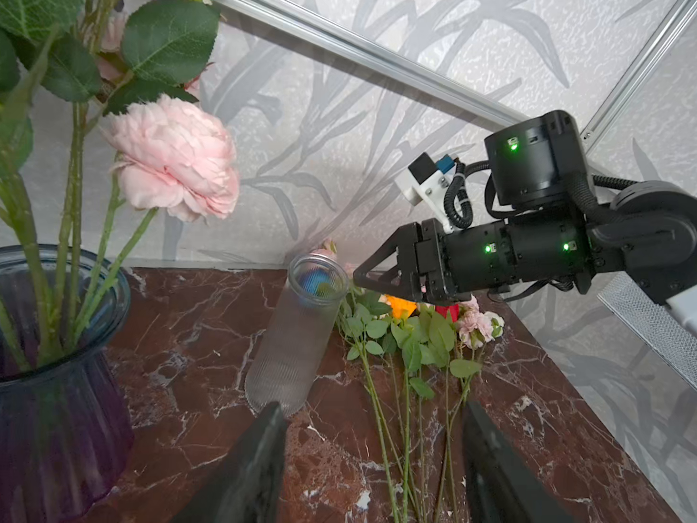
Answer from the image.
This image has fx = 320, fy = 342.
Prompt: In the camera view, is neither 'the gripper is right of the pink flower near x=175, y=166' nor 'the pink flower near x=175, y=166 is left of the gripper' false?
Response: Yes.

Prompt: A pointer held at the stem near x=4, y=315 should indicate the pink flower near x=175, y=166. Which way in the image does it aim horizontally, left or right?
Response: Right.

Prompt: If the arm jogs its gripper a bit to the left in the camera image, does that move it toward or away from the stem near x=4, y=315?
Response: Toward.

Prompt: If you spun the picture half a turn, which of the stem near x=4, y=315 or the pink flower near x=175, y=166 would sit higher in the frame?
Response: The stem.

